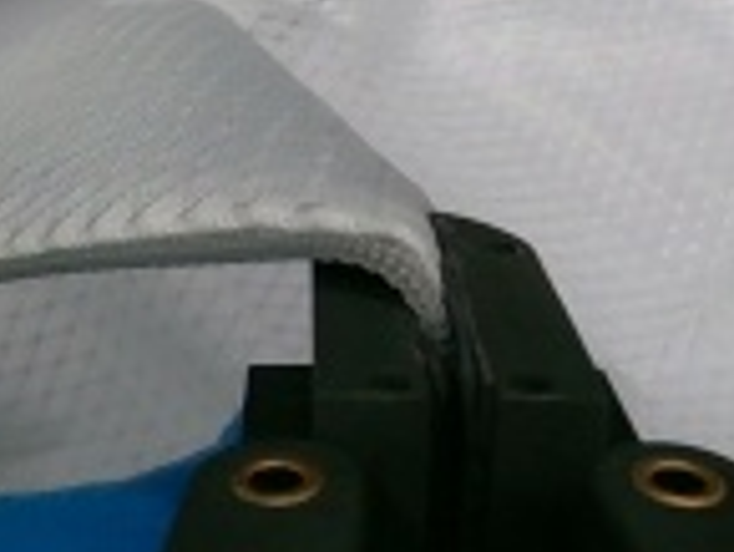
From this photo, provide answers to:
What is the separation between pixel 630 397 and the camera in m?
0.246

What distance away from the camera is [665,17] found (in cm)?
31.0

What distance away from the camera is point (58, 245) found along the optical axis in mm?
114

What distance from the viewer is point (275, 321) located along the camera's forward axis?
0.810ft

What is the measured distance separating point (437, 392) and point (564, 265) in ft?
0.581

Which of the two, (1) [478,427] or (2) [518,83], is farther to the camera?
(2) [518,83]

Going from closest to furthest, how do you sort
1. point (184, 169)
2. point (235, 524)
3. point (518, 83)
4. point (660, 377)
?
point (235, 524)
point (184, 169)
point (660, 377)
point (518, 83)

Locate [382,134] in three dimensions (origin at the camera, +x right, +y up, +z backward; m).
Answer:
(0.004, 0.036, -0.281)

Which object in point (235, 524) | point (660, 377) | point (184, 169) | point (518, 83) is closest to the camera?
point (235, 524)

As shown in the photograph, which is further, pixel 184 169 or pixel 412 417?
pixel 184 169

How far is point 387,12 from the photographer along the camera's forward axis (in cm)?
30.3

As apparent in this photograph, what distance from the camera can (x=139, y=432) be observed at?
0.232 meters

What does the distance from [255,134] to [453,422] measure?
0.202 feet

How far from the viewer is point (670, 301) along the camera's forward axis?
0.859ft

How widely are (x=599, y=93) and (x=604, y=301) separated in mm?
65

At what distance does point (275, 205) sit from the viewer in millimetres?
113

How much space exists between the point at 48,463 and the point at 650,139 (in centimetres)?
16.9

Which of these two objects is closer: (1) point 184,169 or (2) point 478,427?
(2) point 478,427

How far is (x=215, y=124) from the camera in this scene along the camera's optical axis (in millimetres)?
146

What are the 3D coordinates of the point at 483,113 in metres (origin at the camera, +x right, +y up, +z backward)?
(0.030, 0.042, -0.287)

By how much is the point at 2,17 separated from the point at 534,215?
150 mm

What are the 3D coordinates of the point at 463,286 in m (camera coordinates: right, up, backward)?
(0.009, -0.001, -0.100)
